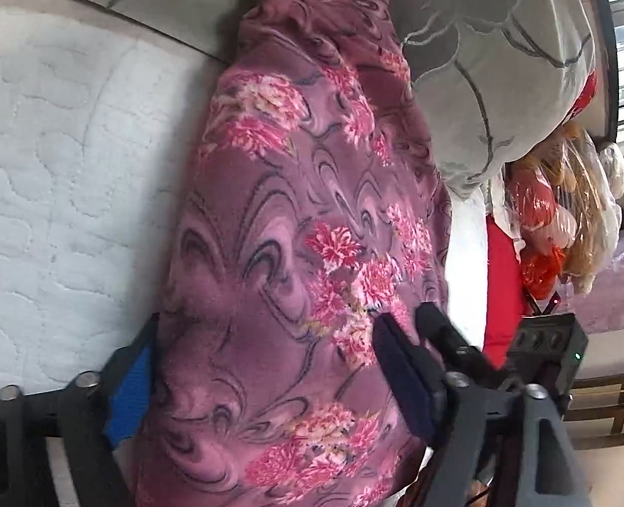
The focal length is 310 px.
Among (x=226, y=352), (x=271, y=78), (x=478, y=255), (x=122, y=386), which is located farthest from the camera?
(x=478, y=255)

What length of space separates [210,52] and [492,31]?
0.206 metres

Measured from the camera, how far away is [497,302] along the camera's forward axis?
554 mm

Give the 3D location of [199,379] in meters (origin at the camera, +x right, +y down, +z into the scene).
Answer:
(-0.035, 0.041, 0.087)

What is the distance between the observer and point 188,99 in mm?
126

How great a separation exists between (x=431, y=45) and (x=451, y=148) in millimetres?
124

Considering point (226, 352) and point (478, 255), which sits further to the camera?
point (478, 255)

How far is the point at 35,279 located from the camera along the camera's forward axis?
0.073 metres

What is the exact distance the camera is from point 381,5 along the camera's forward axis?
132 mm

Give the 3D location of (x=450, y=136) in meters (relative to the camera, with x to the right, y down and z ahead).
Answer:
(0.135, -0.108, 0.256)

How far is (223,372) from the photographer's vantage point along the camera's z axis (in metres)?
0.090

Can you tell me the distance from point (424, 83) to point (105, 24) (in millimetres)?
215

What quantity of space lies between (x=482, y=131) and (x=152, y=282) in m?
0.305

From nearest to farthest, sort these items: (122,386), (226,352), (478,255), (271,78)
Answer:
(122,386) → (226,352) → (271,78) → (478,255)

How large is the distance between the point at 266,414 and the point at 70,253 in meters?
0.092

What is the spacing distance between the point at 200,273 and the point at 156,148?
6.1 cm

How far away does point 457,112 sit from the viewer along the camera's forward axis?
0.228 meters

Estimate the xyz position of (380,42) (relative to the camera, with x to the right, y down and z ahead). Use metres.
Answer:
(0.042, -0.116, 0.139)

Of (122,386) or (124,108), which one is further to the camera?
(124,108)

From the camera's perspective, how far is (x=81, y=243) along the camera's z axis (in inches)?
3.42

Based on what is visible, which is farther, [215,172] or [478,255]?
[478,255]

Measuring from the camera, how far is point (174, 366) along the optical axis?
87mm

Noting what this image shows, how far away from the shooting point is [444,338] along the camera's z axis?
16.6cm
